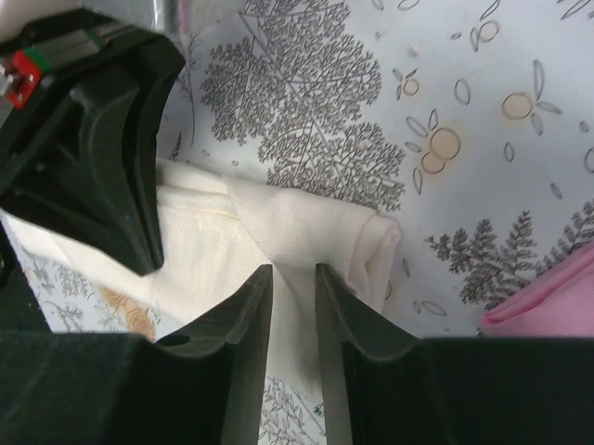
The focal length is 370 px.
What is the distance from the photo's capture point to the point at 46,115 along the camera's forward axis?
11.8cm

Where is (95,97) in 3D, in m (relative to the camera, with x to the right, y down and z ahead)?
(-0.063, -0.040, 0.112)

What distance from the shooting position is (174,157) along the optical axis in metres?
0.20

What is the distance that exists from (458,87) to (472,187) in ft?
0.11

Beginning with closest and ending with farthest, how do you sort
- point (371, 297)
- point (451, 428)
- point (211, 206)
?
point (451, 428) → point (371, 297) → point (211, 206)

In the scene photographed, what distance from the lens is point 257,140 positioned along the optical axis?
0.17 m

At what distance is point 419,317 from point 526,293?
0.126 feet

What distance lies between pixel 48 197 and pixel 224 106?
91mm

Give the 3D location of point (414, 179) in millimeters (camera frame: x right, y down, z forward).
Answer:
(43, -18, 135)

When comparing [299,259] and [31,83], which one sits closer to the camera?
[31,83]

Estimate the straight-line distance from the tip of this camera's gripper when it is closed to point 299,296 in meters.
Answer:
0.02

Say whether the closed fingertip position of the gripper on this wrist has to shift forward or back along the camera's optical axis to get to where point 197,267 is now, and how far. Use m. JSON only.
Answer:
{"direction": "forward", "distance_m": 0.041}

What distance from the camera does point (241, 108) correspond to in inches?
6.90

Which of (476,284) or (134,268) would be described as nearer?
(476,284)

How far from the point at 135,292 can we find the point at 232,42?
152 millimetres

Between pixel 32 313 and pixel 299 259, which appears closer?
pixel 299 259

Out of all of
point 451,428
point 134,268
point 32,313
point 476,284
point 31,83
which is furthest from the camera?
point 32,313

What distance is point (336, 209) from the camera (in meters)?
0.15

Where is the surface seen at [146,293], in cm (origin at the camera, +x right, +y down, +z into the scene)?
(-8.9, 4.0, 21.5)

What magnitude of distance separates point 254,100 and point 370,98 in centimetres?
5.8

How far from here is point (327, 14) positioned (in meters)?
0.15

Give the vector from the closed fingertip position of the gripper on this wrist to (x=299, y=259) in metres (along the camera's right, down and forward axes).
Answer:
(0.002, -0.005, 0.005)

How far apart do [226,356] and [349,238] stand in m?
0.09

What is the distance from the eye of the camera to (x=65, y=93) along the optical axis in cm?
11.1

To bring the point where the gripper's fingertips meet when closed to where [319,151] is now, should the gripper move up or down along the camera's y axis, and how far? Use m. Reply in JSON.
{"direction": "up", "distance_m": 0.051}

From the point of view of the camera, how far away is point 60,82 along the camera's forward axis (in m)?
0.10

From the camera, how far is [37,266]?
31.4 centimetres
